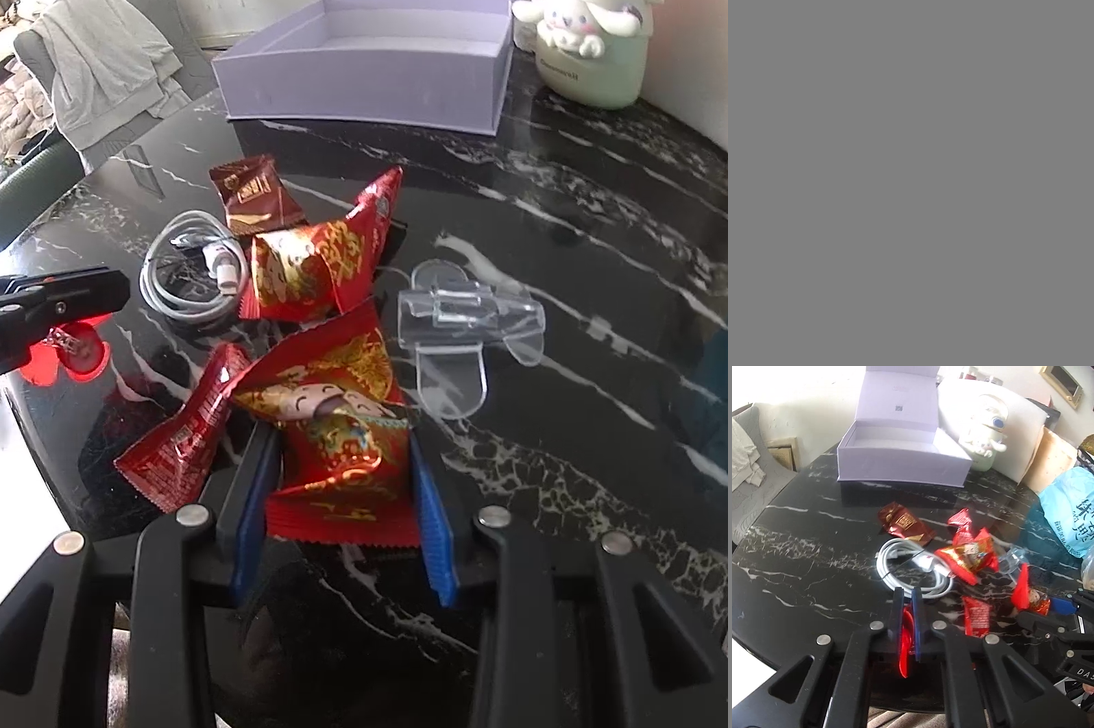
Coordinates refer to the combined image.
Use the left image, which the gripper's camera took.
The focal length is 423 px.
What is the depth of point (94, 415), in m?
0.176
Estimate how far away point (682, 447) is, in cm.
12.1
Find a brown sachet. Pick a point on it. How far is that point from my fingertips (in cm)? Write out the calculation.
Where the fingertips would meet: at (343, 440), depth ≈ 12.9 cm
Brown sachet: at (253, 192), depth ≈ 23.2 cm
Forward = object depth - fingertip depth = 23.2 - 12.9 = 10.3 cm
Right of the fingertips ≈ -5.1 cm
Down from the fingertips ≈ -11.2 cm
Distance = √(forward² + right² + down²) = √(10.3² + (-5.1)² + (-11.2)²) = 16.0 cm
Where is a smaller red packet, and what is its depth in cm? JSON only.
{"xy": [185, 439], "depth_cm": 14.8}
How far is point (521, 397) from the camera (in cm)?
14.9
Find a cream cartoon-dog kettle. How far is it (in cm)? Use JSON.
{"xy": [589, 8], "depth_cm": 18.9}
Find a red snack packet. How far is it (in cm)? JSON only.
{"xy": [342, 453], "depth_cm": 10.4}
